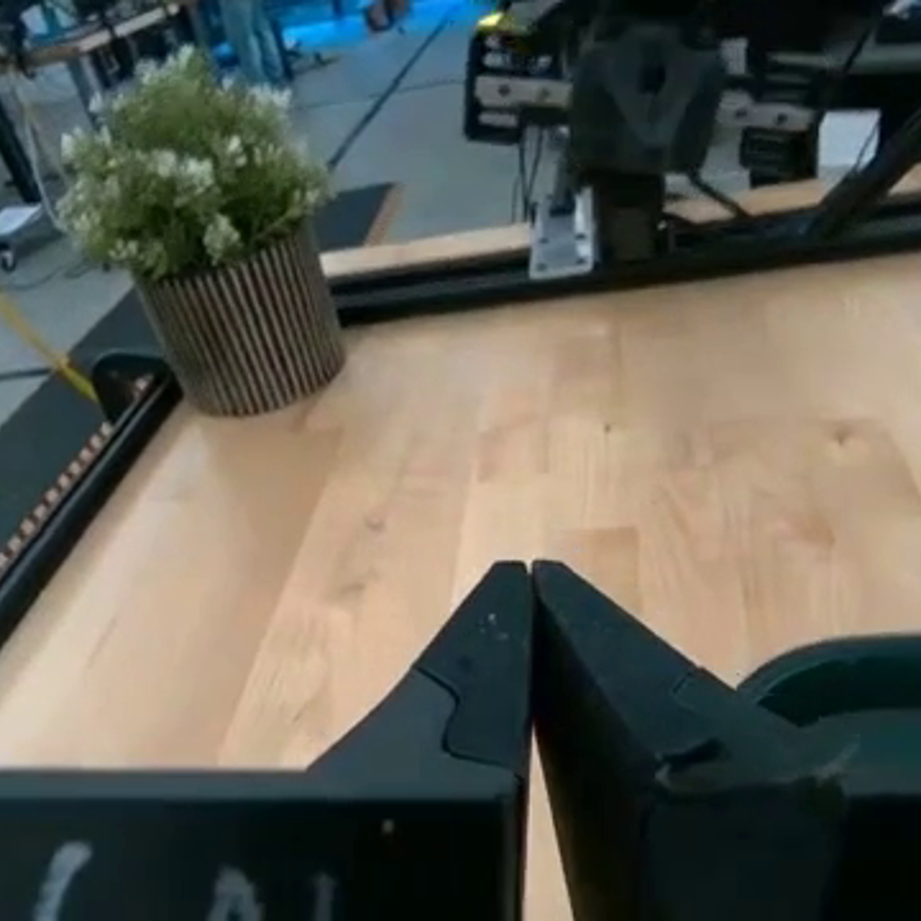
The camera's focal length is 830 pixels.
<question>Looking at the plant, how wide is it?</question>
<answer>16.3 cm</answer>
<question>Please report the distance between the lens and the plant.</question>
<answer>49.3 cm</answer>
